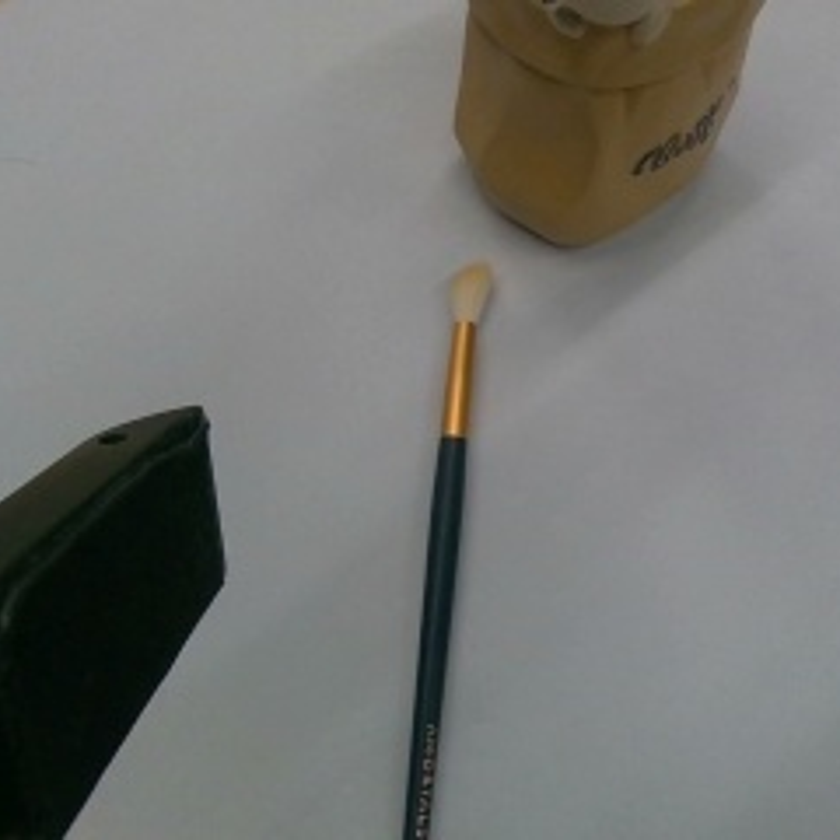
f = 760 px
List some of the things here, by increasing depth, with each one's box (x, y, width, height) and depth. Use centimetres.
brown cardboard container: [455, 0, 308, 245]; 19.2 cm
paintbrush: [402, 262, 92, 578]; 22.4 cm

